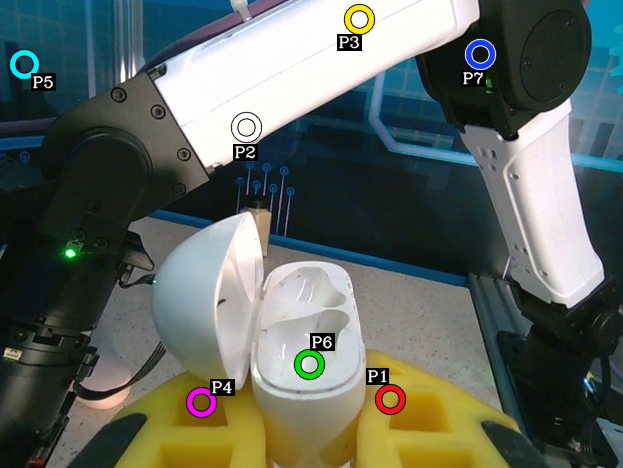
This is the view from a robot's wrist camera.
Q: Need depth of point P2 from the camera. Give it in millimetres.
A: 200 mm
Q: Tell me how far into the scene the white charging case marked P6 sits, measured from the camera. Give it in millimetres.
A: 67 mm
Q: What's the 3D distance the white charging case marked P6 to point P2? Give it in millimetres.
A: 157 mm
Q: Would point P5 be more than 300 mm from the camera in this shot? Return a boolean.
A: true
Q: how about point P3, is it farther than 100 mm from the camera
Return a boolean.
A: true
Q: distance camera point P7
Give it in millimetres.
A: 240 mm
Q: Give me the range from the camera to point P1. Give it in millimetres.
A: 67 mm
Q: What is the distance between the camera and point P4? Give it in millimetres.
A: 69 mm
